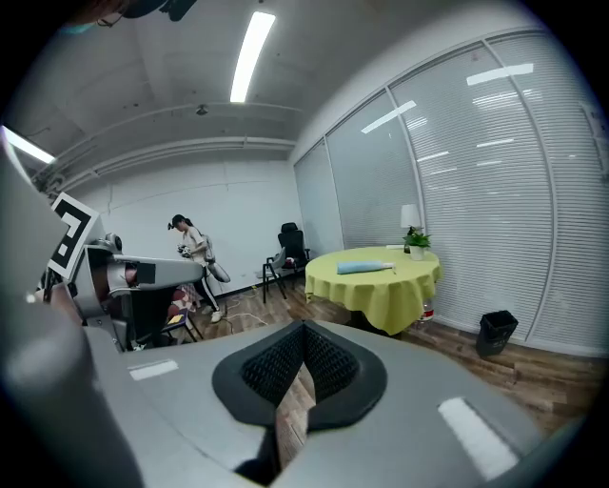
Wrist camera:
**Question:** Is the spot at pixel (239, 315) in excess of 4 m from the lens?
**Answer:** No.

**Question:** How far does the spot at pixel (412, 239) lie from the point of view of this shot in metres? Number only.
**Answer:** 0.8

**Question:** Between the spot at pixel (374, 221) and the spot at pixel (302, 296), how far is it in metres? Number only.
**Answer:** 1.5

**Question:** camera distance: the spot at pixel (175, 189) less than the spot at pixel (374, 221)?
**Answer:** No.

